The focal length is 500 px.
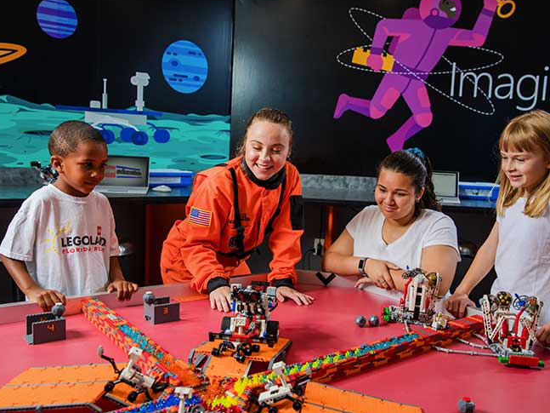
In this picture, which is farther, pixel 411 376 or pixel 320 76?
pixel 320 76

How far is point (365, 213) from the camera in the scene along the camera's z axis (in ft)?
7.08

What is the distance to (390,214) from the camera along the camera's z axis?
1.94 metres

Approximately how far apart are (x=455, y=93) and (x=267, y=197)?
96.1 inches

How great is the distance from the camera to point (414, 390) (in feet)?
3.55

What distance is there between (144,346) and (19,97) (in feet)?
9.28

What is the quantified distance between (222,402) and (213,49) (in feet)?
11.6

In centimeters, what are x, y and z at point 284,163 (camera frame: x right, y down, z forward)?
(4, -16, 189)

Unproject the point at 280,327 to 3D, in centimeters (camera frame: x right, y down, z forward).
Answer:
(2, 35, 144)

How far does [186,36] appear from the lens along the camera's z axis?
13.1 ft

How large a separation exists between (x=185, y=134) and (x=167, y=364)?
3165mm

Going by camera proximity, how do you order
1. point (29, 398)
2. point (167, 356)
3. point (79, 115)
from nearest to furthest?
point (29, 398), point (167, 356), point (79, 115)

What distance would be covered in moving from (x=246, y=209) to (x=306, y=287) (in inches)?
14.8

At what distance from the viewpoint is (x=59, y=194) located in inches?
71.0

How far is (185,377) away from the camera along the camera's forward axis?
41.4 inches

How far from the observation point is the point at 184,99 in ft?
13.3

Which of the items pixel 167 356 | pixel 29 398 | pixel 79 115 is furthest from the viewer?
pixel 79 115

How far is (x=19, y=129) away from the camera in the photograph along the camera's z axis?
344 centimetres

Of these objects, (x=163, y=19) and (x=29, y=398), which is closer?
(x=29, y=398)

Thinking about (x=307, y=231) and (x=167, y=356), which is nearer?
(x=167, y=356)

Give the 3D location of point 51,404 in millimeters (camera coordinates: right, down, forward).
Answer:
(-406, 360, 929)

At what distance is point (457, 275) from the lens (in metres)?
3.80

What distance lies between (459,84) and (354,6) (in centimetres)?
99
